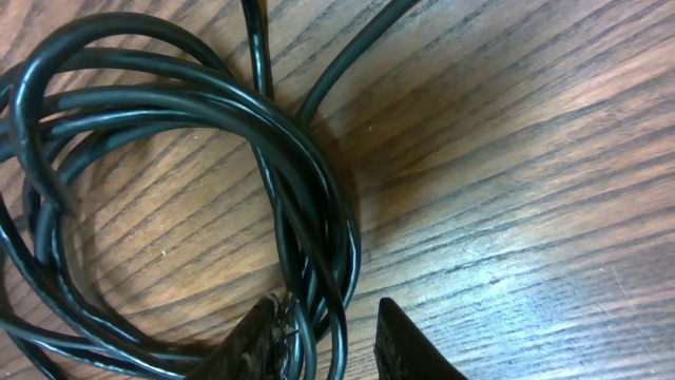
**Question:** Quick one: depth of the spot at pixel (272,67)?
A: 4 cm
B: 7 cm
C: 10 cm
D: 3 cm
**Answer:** C

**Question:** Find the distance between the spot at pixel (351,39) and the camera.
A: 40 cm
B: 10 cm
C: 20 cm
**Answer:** B

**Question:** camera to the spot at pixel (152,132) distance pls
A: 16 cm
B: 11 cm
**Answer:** B

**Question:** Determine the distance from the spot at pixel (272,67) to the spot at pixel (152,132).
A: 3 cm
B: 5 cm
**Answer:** B

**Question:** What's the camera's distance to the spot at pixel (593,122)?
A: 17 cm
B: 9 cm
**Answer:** B

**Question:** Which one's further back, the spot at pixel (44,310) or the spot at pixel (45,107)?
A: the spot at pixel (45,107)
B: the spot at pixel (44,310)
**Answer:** B

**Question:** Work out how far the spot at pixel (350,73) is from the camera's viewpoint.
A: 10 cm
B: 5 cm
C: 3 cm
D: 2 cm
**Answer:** A

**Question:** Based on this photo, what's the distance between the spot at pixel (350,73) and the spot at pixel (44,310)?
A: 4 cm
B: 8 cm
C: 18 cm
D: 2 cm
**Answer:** C

